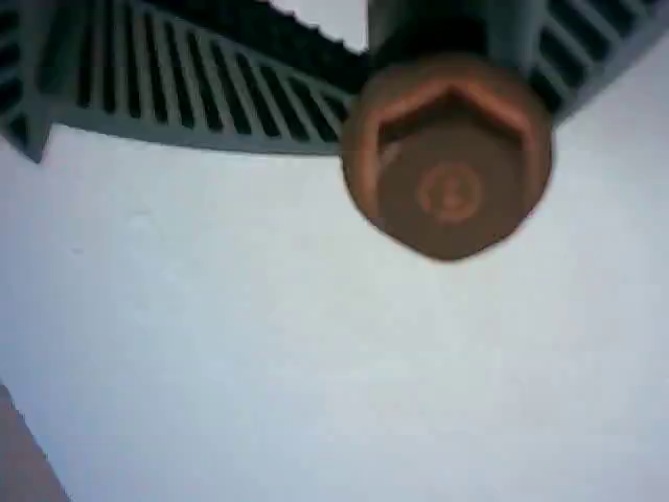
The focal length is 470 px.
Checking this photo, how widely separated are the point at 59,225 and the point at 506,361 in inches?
9.31

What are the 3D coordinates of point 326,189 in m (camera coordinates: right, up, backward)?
(0.002, 0.030, -0.261)

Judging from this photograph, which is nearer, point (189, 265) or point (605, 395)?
point (189, 265)

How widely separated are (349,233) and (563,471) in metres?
0.175

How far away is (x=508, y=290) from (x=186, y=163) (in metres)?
0.202

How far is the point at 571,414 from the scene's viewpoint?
0.911ft

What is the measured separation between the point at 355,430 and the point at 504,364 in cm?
10.4

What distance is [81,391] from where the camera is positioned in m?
0.175

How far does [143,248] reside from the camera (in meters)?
0.206

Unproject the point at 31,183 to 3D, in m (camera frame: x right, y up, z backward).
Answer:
(-0.119, 0.025, -0.196)

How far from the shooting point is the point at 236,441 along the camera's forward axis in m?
0.191

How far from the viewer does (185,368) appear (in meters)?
0.194

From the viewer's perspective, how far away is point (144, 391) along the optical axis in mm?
184

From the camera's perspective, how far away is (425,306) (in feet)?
0.855

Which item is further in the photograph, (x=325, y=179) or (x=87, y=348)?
(x=325, y=179)

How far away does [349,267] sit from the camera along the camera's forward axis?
249 millimetres

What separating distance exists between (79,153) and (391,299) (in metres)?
0.164

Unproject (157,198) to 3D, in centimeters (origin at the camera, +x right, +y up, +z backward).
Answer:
(-7.6, 2.1, -21.7)

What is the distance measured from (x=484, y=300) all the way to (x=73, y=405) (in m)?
0.216

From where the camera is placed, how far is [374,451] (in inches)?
8.45
